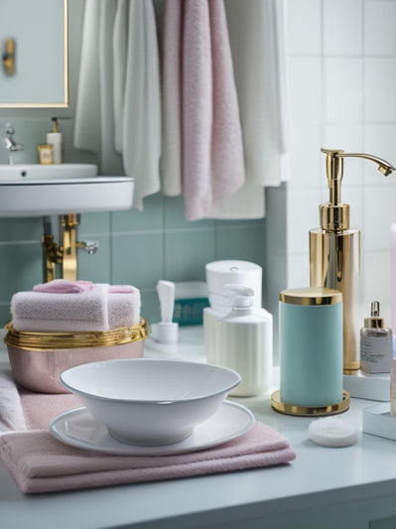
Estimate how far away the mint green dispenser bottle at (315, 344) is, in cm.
161.6
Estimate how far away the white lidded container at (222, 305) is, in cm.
227.8
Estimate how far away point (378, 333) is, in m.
1.67
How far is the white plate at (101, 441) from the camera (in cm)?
149.9
